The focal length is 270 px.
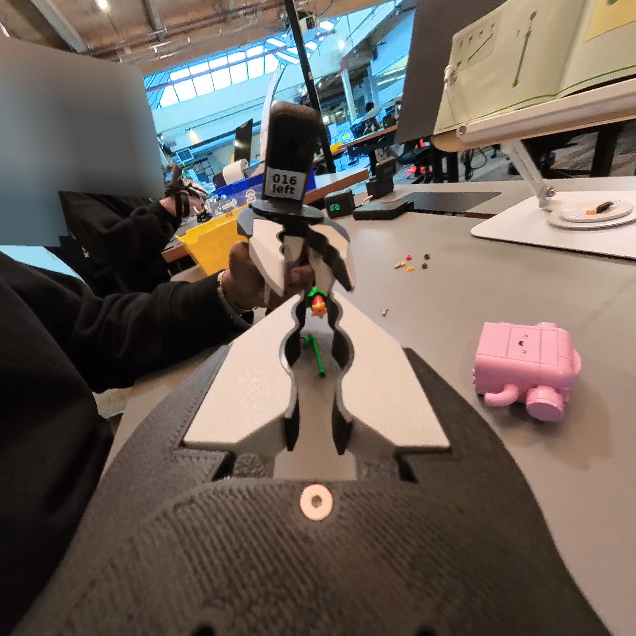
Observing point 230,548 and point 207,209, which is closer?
point 230,548

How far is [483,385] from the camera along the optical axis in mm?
179

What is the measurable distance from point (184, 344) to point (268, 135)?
0.879 feet

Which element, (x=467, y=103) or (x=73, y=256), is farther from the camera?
(x=73, y=256)

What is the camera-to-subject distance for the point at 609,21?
207mm

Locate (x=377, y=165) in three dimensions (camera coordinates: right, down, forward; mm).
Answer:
(162, -413, 721)

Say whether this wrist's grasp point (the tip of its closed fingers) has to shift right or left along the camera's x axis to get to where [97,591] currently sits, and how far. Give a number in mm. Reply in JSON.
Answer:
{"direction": "left", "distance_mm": 33}

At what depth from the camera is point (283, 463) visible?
0.644ft

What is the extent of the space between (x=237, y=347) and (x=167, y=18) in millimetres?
7055

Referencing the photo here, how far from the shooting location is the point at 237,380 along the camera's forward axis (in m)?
0.081

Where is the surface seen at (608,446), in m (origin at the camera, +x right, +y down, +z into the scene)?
(0.156, 0.069, 0.143)

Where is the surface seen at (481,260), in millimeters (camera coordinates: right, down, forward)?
(204, -72, 334)

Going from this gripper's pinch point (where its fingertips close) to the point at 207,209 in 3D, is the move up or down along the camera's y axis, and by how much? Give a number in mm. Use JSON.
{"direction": "up", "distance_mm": 381}

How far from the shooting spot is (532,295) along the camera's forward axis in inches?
10.01

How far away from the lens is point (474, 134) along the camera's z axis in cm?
30.3

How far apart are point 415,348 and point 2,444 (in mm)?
354

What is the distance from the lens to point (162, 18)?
4356 millimetres

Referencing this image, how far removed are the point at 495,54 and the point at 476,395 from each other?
1.159ft

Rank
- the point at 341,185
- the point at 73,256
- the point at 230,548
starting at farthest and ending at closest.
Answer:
the point at 73,256
the point at 341,185
the point at 230,548

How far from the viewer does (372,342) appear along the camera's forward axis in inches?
3.80

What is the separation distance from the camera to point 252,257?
19.9 cm

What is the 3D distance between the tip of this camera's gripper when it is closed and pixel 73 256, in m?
1.331

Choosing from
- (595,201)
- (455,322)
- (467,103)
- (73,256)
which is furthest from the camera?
(73,256)

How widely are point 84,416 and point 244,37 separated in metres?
7.208

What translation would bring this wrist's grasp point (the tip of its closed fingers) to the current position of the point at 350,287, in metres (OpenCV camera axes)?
(0.022, -0.006, 0.028)

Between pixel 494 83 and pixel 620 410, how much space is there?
1.083 feet
